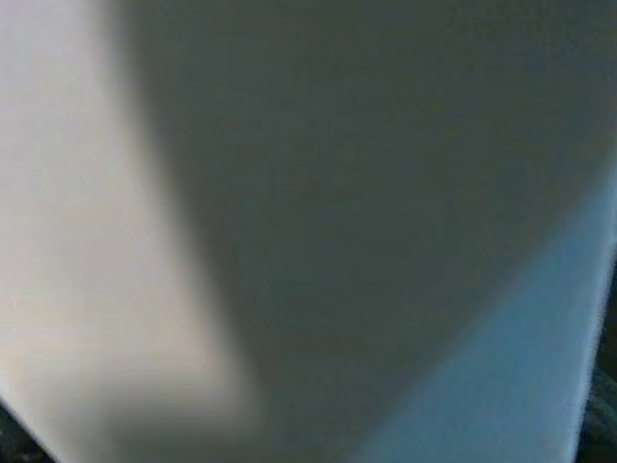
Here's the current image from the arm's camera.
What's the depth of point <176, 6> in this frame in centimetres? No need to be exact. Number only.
4

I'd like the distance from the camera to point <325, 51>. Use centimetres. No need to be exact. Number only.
5

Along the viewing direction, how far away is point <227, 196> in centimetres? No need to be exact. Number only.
6

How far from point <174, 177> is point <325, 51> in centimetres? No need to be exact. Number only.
2

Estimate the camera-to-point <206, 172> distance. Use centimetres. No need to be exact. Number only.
6

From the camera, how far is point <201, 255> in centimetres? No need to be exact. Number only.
6

